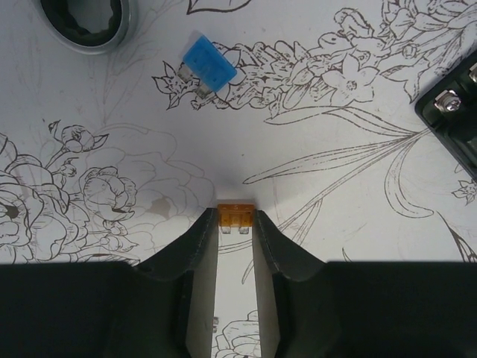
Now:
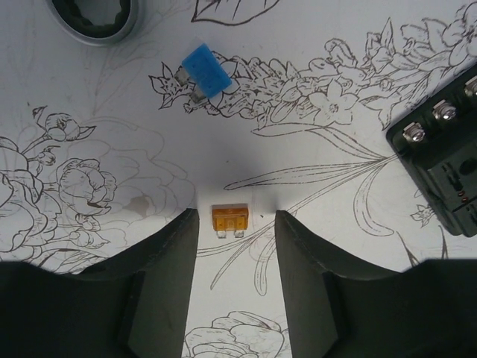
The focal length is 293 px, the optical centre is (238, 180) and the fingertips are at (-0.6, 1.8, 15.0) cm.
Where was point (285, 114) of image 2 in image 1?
[298, 98]
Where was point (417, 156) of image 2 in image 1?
[454, 128]
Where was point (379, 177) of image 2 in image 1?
[411, 154]
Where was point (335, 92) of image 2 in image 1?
[351, 67]
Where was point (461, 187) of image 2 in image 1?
out of view
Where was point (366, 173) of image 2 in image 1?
[395, 152]
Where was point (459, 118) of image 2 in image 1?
out of view
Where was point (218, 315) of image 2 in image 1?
[253, 308]
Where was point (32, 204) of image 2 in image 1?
[62, 215]
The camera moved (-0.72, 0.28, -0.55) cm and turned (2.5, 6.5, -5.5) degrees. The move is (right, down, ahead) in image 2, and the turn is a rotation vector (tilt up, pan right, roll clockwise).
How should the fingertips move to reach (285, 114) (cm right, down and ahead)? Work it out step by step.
Match in image 1: (298, 98)
Lens distortion: small
With the camera's turn undone = (298, 98) rotated by (-2.5, -6.5, 5.5) degrees = (270, 117)
Shift in x = 270 - 285 = -15 px
Pixels from centre = 270 - 238 = 32 px
Depth = (focal length * move right - pixels from centre * move ahead) / shift = (293 * (-0.72) - 32 * (-0.55)) / (-15) = (-210.96 - (-17.6)) / (-15) = -193.36 / (-15) = 12.9 cm
Right of the camera = (x - centre x) * depth / focal length = (285 - 238) * 12.9 / 293 = 2.1 cm
Down from the camera = (y - centre y) * depth / focal length = (114 - 180) * 12.9 / 293 = -2.9 cm
Offset = (right, down, depth) - fingertips = (2.1, -2.9, 12.9) - (-0.6, 1.8, 15.0) = (2.7, -4.7, -2.1) cm
Is that point where the fingertips would close? no
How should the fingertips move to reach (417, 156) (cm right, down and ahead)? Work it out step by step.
Match in image 1: (454, 128)
Lens distortion: small
With the camera's turn undone = (454, 128) rotated by (-2.5, -6.5, 5.5) degrees = (409, 162)
Shift in x = 409 - 417 = -8 px, too small to triangulate
Depth ≈ 13.5 cm
Right of the camera = (x - centre x) * depth / focal length = (417 - 238) * 13.5 / 293 = 8.2 cm
Down from the camera = (y - centre y) * depth / focal length = (156 - 180) * 13.5 / 293 = -1.1 cm
Offset = (right, down, depth) - fingertips = (8.2, -1.1, 13.5) - (-0.6, 1.8, 15.0) = (8.8, -2.9, -1.5) cm
Is that point where the fingertips would close? no
